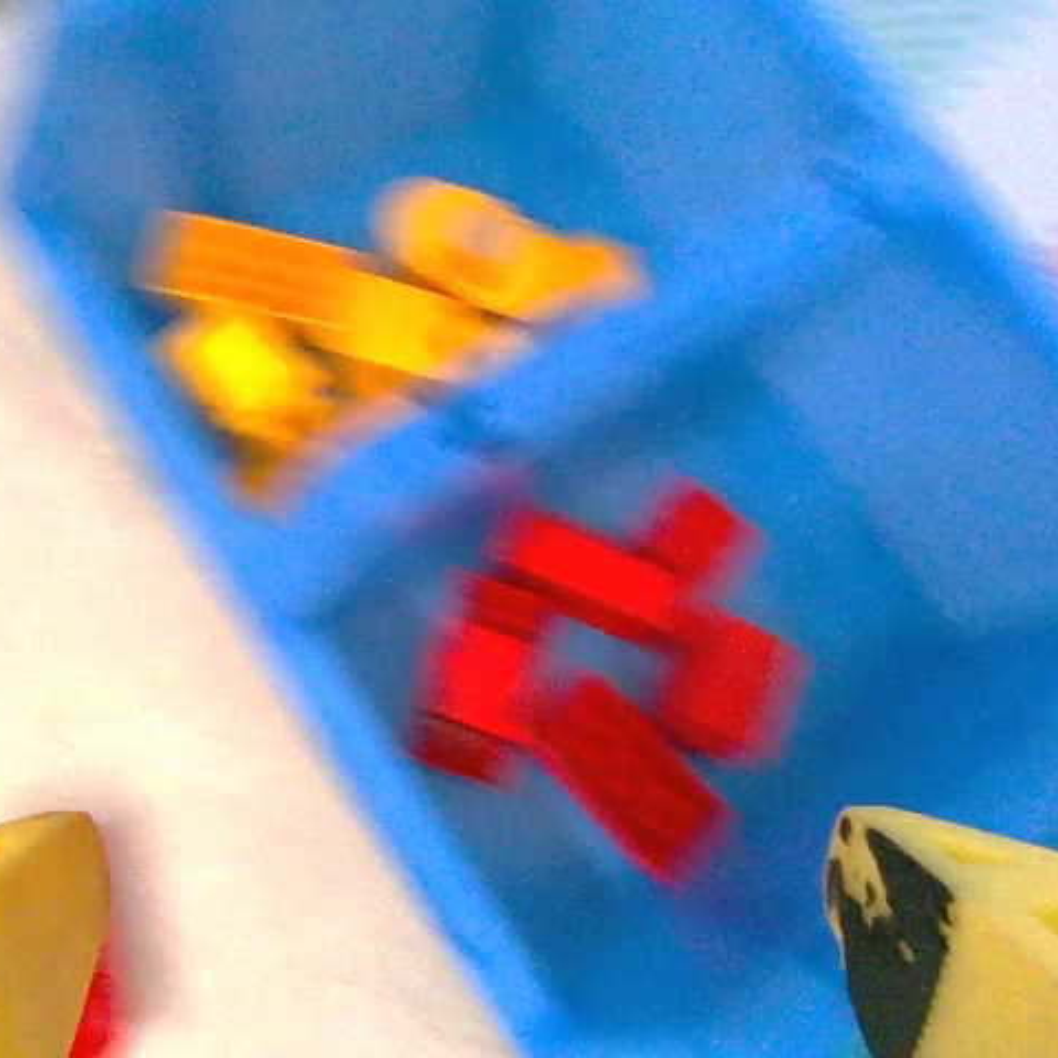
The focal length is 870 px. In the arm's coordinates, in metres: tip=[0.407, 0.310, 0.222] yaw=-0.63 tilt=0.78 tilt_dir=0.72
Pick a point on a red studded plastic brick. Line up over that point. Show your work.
Red studded plastic brick: at (598, 743)
Going straight down, the gripper lands at: (340, 817)
Error right in the picture ≈ 0.082 m
Error up in the picture ≈ 0.022 m
Picture right, in the arm's axes = (cos(yaw), sin(yaw)) = (cos(-0.63), sin(-0.63)) = (0.808, -0.589)
Picture up, in the arm's axes = (-sin(yaw), cos(yaw)) = (0.589, 0.808)
Move = error right × picture right + error up × picture up = 0.082 × (0.808, -0.589) + 0.022 × (0.589, 0.808) = (0.079, -0.031) m
New position = tip + move = (0.407, 0.310) + (0.079, -0.031) = (0.486, 0.279) m
Distance to move = √(0.079² + (-0.031)²) = 0.085 m
Lined up before moving (within 0.02 m)? 0.085 ≥ 0.02, so no
